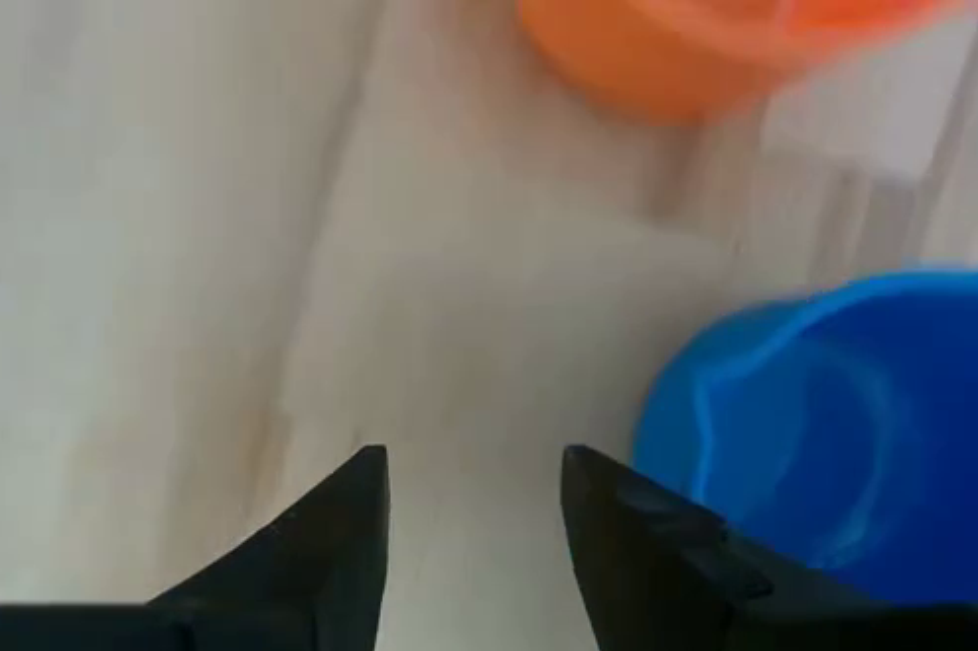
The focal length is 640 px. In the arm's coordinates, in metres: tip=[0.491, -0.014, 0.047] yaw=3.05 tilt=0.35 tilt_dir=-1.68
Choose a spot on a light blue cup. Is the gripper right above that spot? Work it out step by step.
Light blue cup: at (850, 423)
Spot straight below the gripper: (464, 436)
Offset right in the picture: about 0.090 m
Offset up in the picture: about 0.003 m
Picture right, in the arm's axes = (cos(yaw), sin(yaw)) = (cos(3.05), sin(3.05)) = (-0.996, 0.091)
Picture up, in the arm's axes = (-sin(yaw), cos(yaw)) = (-0.091, -0.996)
Move = offset right * picture right + offset up * picture up = 0.090 * (-0.996, 0.091) + 0.003 * (-0.091, -0.996) = (-0.090, 0.005) m
New position = tip + move = (0.491, -0.014) + (-0.090, 0.005) = (0.401, -0.009) m
Distance to move = sqrt((-0.090)^2 + 0.005^2) = 0.090 m
Lined up (within 0.02 m)? 0.090 >= 0.02, so no
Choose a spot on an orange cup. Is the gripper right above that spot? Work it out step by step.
Orange cup: at (671, 60)
Spot straight below the gripper: (464, 436)
Offset right in the picture: about 0.035 m
Offset up in the picture: about 0.075 m
Picture right, in the arm's axes = (cos(yaw), sin(yaw)) = (cos(3.05), sin(3.05)) = (-0.996, 0.091)
Picture up, in the arm's axes = (-sin(yaw), cos(yaw)) = (-0.091, -0.996)
Move = offset right * picture right + offset up * picture up = 0.035 * (-0.996, 0.091) + 0.075 * (-0.091, -0.996) = (-0.042, -0.072) m
New position = tip + move = (0.491, -0.014) + (-0.042, -0.072) = (0.449, -0.086) m
Distance to move = sqrt((-0.042)^2 + (-0.072)^2) = 0.083 m
Lined up (within 0.02 m)? 0.083 >= 0.02, so no
